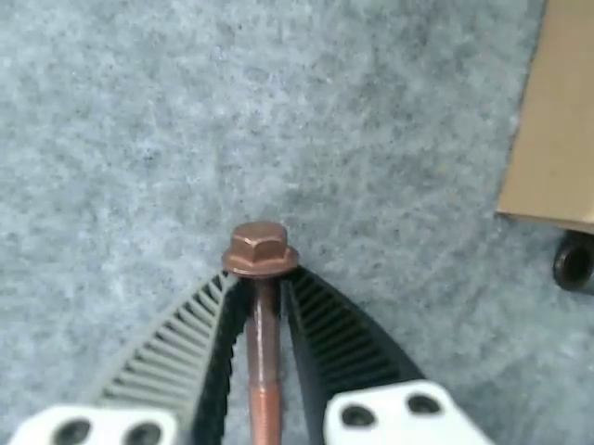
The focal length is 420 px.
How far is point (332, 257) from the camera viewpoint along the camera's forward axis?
0.127 meters

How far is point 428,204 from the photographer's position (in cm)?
12.8

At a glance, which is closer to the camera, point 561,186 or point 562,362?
point 561,186

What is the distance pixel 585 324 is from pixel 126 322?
14.2 cm

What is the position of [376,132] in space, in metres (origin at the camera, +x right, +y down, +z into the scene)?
(0.024, -0.028, 0.126)

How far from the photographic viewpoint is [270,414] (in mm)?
121

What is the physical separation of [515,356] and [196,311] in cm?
10.0

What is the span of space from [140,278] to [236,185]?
39 mm

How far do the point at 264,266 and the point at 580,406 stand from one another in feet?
0.371

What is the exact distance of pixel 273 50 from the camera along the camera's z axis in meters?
0.123

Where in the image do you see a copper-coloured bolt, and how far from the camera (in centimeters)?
(261, 315), 11.4 centimeters

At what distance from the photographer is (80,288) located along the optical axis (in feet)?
0.404

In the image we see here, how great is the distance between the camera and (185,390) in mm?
80

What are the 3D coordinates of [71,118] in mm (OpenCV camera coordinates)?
(-65, -31, 121)

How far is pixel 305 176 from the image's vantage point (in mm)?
125

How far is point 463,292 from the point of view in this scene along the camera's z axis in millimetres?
129
